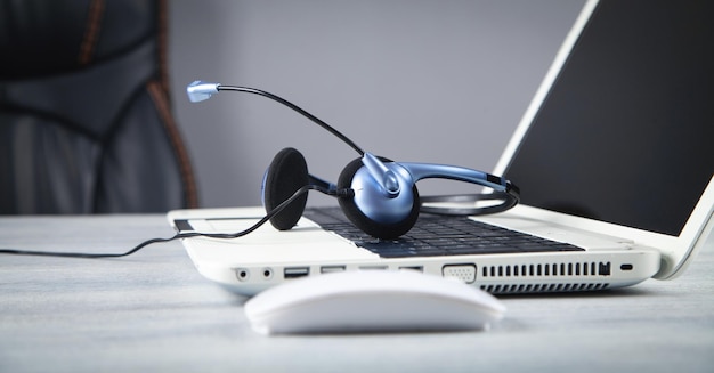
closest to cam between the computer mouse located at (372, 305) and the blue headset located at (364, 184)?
The computer mouse.

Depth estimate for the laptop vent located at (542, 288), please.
Approximately 67.6 centimetres.

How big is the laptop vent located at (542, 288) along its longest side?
Approximately 6.8 centimetres.

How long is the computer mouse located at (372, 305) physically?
Approximately 11.7 centimetres.

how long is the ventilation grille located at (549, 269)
Approximately 6.8 centimetres.

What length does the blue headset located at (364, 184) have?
Approximately 19.6 centimetres.

